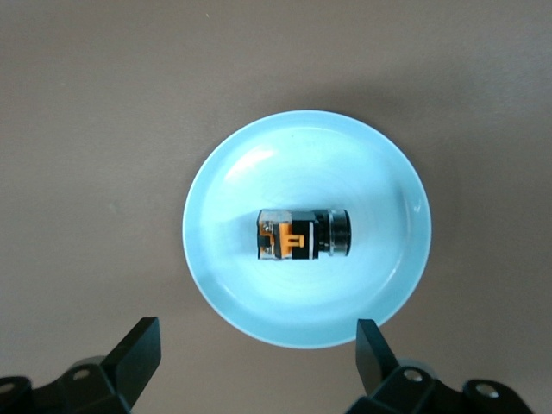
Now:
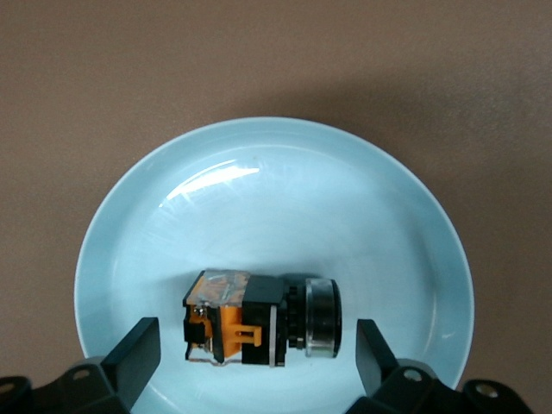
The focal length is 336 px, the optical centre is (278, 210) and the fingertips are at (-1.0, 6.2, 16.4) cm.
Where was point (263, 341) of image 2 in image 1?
[305, 244]
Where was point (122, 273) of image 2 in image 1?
[209, 215]
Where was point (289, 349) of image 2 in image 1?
[319, 251]
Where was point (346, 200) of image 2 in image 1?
[351, 161]
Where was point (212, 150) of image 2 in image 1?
[265, 133]
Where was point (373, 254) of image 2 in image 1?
[369, 196]
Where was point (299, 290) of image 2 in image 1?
[324, 216]
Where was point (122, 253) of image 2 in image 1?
[208, 202]
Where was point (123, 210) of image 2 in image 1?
[211, 173]
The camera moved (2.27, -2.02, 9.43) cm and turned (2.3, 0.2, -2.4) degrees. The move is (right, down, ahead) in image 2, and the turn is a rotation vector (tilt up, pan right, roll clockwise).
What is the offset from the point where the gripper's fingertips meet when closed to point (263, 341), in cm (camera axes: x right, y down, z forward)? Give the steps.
Match in image 1: (305, 244)
Lens distortion: small
Corrected for the turn = (305, 244) rotated by (-2.3, -0.2, 2.4) degrees = (302, 259)
Parallax in y = 259 - 341 = -82 px
Pixels from centre = 259 - 210 = 49 px
Depth = (focal length * move down - pixels from centre * move ahead) / parallax = (336 * (-2.02) - 49 * 9.43) / (-82) = (-678.72 - 462.07) / (-82) = -1140.79 / (-82) = 13.9 cm
Right of the camera = (x - centre x) * depth / focal length = (263 - 278) * 13.9 / 336 = -0.6 cm
Down from the camera = (y - centre y) * depth / focal length = (341 - 210) * 13.9 / 336 = 5.4 cm
From the fingertips = (right, down, depth) - fingertips = (-0.6, 5.4, 13.9) - (-1.0, 6.2, 16.4) = (0.4, -0.8, -2.5) cm
Between the fingers? yes
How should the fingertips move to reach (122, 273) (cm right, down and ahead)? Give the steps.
Match in image 1: (209, 215)
Lens distortion: small
Corrected for the turn = (209, 215) rotated by (-2.3, -0.2, 2.4) degrees = (207, 226)
Parallax in x = 207 - 122 = 85 px
Pixels from centre = 207 - 278 = -71 px
Depth = (focal length * move right - pixels from centre * move ahead) / parallax = (336 * 2.27 - (-71) * 9.43) / 85 = (762.72 - (-669.53)) / 85 = 1432.25 / 85 = 16.9 cm
Right of the camera = (x - centre x) * depth / focal length = (122 - 278) * 16.9 / 336 = -7.8 cm
Down from the camera = (y - centre y) * depth / focal length = (273 - 210) * 16.9 / 336 = 3.2 cm
From the fingertips = (right, down, depth) - fingertips = (-7.8, 3.2, 16.9) - (-1.0, 6.2, 16.4) = (-6.8, -3.0, 0.5) cm
Between the fingers? no
